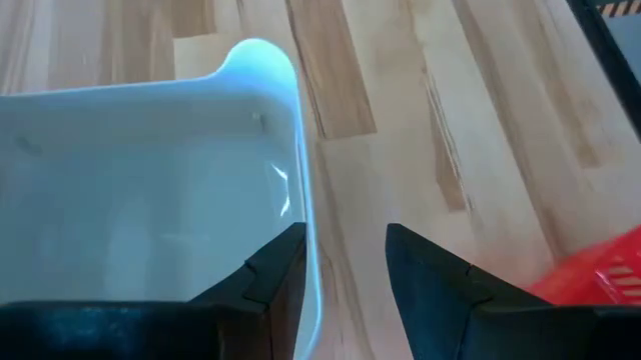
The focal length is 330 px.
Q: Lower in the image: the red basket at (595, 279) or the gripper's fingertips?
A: The red basket at (595, 279) is lower in the image.
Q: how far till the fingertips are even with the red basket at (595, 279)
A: 2 inches ahead.
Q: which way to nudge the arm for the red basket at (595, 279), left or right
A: The red basket at (595, 279)? right.
